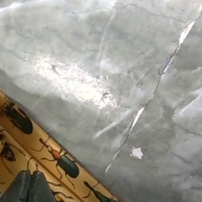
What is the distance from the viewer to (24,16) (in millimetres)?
175

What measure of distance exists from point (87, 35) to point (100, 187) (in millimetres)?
75

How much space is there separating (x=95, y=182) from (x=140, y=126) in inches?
1.48

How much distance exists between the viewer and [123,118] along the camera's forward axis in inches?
6.38

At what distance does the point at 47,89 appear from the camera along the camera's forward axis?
0.578 feet

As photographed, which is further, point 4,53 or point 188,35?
point 4,53

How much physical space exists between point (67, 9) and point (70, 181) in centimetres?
8.7

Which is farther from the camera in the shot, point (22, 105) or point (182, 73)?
point (22, 105)

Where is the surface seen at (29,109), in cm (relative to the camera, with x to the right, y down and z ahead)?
(-4.0, 0.5, 18.3)

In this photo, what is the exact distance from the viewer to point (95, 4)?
160mm

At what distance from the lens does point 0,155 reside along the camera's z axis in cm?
18.3

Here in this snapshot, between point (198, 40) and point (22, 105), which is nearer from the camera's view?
point (198, 40)

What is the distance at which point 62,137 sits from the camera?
0.177 metres

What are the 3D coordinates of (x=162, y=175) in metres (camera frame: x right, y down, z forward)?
(0.028, 0.035, 0.159)

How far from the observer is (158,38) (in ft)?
0.495

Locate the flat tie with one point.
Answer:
(83, 178)

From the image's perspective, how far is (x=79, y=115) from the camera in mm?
171

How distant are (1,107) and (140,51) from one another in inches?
3.26
